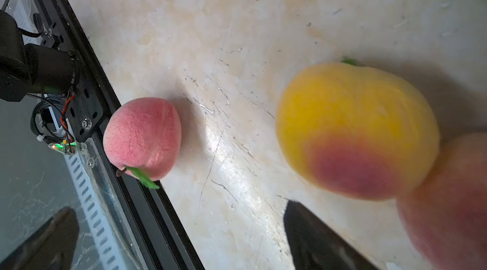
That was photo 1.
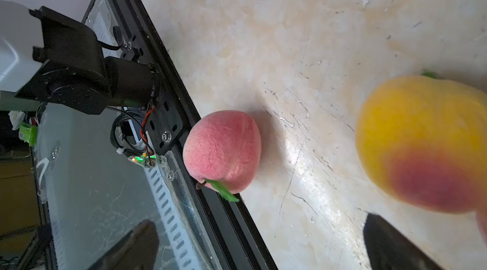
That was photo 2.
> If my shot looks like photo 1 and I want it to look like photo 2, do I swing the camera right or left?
left
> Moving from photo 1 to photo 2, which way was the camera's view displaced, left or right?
left
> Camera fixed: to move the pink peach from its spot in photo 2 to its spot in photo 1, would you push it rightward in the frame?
no
